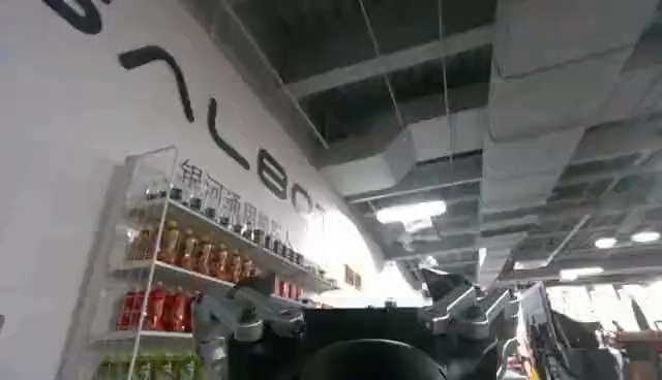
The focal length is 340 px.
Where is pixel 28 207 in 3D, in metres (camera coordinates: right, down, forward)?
(-0.547, 0.033, 0.620)

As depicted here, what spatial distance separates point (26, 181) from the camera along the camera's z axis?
24.72 inches

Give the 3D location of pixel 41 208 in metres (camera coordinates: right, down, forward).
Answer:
(-0.539, 0.036, 0.640)

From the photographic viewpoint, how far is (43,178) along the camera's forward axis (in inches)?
25.83

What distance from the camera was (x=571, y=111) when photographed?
1.594 metres

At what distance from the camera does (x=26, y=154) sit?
638 millimetres

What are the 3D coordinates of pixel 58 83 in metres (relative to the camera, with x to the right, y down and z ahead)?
(-0.577, -0.233, 0.728)

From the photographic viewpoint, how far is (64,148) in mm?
706

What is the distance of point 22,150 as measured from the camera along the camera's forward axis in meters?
0.633

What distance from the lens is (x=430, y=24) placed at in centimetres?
144.5

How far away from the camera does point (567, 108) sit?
1.582 m

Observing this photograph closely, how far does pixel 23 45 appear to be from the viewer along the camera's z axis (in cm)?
68.2
